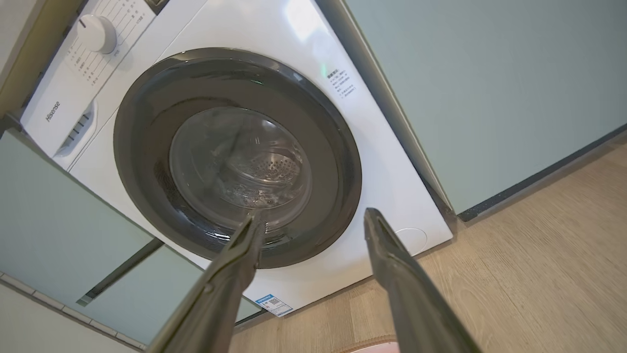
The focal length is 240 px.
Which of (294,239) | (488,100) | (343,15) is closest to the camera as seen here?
(343,15)

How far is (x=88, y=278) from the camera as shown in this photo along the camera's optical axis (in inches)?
27.71

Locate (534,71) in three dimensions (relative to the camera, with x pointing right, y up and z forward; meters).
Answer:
(0.430, 0.199, 0.442)

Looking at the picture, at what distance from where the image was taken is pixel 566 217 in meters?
0.515

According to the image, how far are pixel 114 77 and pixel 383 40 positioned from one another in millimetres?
499

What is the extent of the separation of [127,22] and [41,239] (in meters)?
0.659

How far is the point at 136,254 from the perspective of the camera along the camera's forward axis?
2.132 ft

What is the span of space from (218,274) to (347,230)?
0.541 meters

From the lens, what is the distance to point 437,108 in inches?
18.55

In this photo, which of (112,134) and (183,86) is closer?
(183,86)

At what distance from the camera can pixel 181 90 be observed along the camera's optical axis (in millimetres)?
424

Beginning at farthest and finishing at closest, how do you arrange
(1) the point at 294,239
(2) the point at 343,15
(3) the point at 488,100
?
(1) the point at 294,239 → (3) the point at 488,100 → (2) the point at 343,15

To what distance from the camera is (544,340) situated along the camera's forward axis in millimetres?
398

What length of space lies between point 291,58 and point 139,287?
0.798 m

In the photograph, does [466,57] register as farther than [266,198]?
No

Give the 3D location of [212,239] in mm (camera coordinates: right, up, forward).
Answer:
(-239, -157, 590)

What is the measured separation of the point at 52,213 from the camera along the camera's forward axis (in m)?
0.586

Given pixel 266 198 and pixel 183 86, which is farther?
pixel 266 198

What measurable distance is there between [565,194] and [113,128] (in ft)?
3.384

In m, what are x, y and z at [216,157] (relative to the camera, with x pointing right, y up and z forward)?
(-0.205, 0.037, 0.523)

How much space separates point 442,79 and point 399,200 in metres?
0.265

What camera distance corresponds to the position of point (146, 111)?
17.21 inches

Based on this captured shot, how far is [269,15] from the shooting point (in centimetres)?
38.8
